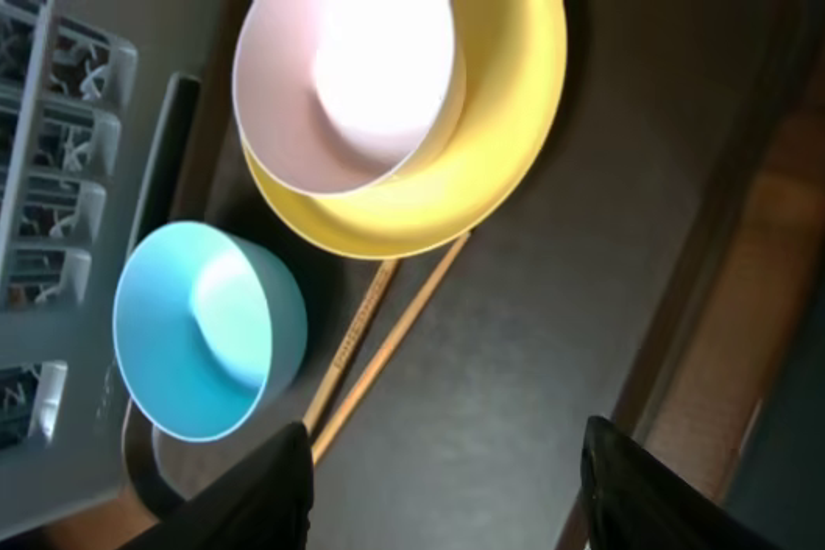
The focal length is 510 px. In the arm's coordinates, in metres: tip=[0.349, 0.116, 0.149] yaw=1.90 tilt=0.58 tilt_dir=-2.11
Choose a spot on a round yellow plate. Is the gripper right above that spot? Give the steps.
Round yellow plate: pixel (390, 220)
Going straight down, the gripper lands at: (566, 352)
Error right in the picture ≈ -0.091 m
Error up in the picture ≈ 0.066 m
Picture right, in the arm's axes = (cos(yaw), sin(yaw)) = (cos(1.90), sin(1.90)) = (-0.323, 0.946)
Picture up, in the arm's axes = (-sin(yaw), cos(yaw)) = (-0.946, -0.323)
Move = error right × picture right + error up × picture up = -0.091 × (-0.323, 0.946) + 0.066 × (-0.946, -0.323) = (-0.033, -0.107) m
Target = tip + move = (0.349, 0.116) + (-0.033, -0.107) = (0.316, 0.009) m
Length of the move = √((-0.033)² + (-0.107)²) = 0.112 m
Lined up (within 0.02 m)? 0.112 ≥ 0.02, so no
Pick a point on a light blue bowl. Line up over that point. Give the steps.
Light blue bowl: pixel (211, 312)
Going straight down, the gripper lands at: (566, 352)
Error right in the picture ≈ -0.222 m
Error up in the picture ≈ 0.012 m
Picture right, in the arm's axes = (cos(yaw), sin(yaw)) = (cos(1.90), sin(1.90)) = (-0.323, 0.946)
Picture up, in the arm's axes = (-sin(yaw), cos(yaw)) = (-0.946, -0.323)
Move = error right × picture right + error up × picture up = -0.222 × (-0.323, 0.946) + 0.012 × (-0.946, -0.323) = (0.060, -0.214) m
Target = tip + move = (0.349, 0.116) + (0.060, -0.214) = (0.409, -0.098) m
Length of the move = √(0.060² + (-0.214)²) = 0.222 m
Lined up already (within 0.02 m)? 0.222 ≥ 0.02, so no
